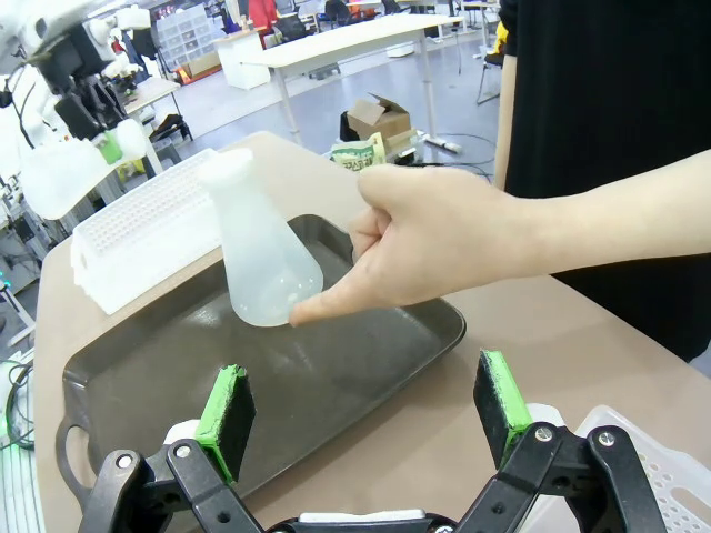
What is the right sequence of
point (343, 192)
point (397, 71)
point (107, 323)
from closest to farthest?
point (107, 323), point (343, 192), point (397, 71)

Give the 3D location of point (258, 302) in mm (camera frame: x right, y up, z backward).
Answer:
(-97, -26, -388)

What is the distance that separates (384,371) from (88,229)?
22.22 inches

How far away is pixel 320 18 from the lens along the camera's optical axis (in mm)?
5811

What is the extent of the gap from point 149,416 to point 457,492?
0.30 m

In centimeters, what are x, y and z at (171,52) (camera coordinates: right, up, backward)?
(-308.2, 372.3, -547.7)

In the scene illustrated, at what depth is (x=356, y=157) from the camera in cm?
197.0

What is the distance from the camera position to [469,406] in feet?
1.01

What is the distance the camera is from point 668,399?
259 millimetres

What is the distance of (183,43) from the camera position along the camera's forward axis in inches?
215.86

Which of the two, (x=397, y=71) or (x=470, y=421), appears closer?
(x=470, y=421)

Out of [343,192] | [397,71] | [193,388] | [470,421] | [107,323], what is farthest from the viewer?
[397,71]

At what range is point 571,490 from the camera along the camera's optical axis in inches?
3.25

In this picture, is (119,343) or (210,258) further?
(210,258)

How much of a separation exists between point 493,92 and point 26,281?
13.942ft

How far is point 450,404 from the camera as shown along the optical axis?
314mm

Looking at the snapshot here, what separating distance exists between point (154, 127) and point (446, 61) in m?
3.39

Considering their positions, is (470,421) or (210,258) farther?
(210,258)

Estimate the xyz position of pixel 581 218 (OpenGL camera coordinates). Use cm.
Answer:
(13.4, 3.5, -21.2)

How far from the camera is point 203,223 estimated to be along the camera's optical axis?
515mm

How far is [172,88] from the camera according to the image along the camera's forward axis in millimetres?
1900

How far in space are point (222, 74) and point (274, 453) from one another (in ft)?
24.36

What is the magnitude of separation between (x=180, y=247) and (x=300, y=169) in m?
0.27
